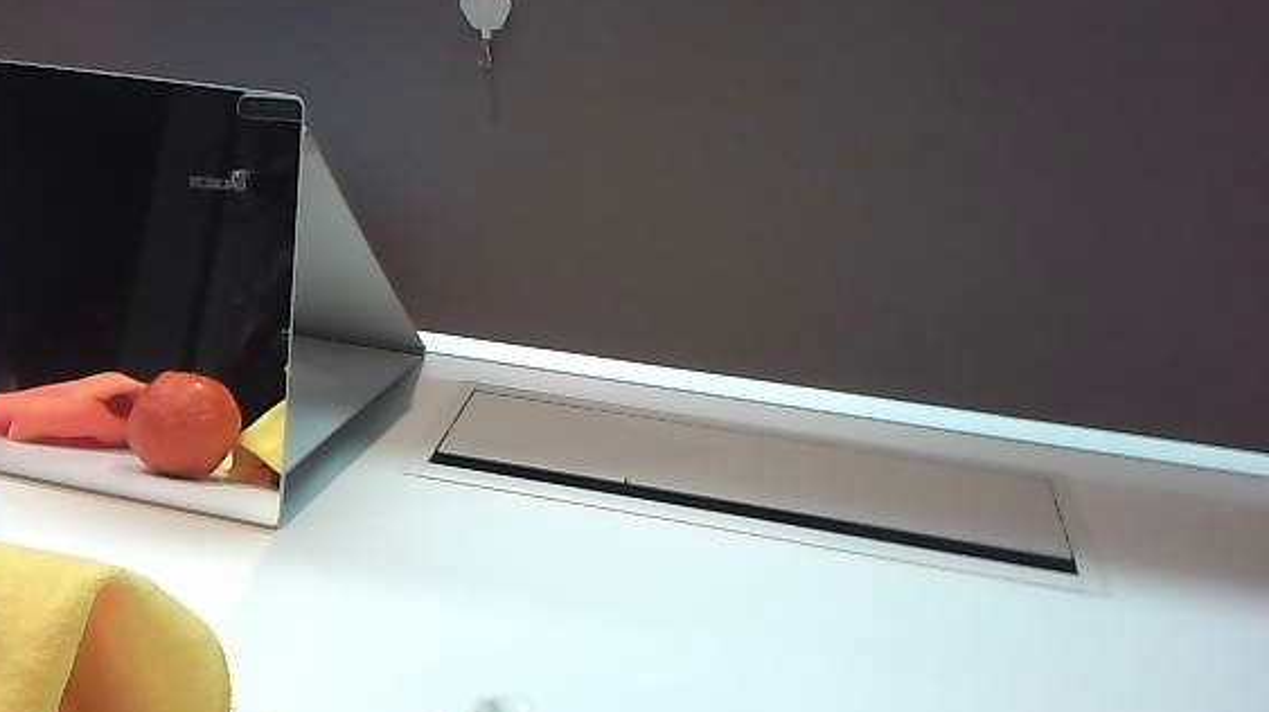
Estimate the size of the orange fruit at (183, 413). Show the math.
True size ≈ 5.8 cm
Opposite edges: (183, 372), (183, 476)
Size in the image = 476 - 372 = 104 px
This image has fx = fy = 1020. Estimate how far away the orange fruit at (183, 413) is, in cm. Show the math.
Distance from the camera = focal length * true size / size in the image = 1020 * 5.8 / 104 = 56.9 cm
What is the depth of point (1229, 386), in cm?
63.0
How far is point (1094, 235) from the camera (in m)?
0.604
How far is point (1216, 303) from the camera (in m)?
0.607
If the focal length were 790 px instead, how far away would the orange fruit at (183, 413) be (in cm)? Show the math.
Distance from the camera = focal length * true size / size in the image = 790 * 5.8 / 104 = 44.1 cm
